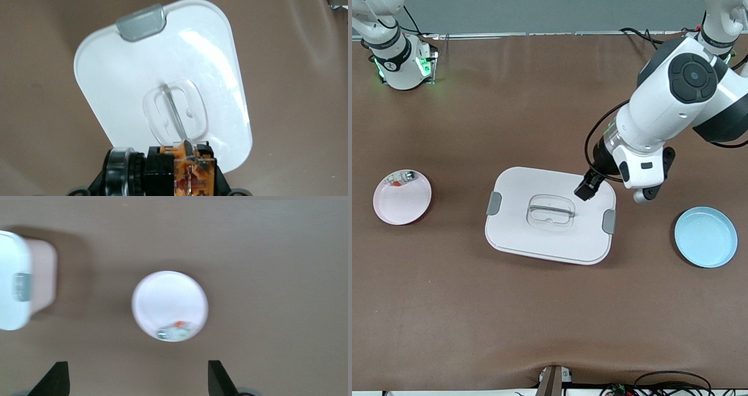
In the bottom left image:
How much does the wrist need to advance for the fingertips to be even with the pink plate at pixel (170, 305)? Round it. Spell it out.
forty-three centimetres

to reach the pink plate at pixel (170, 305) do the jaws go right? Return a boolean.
true

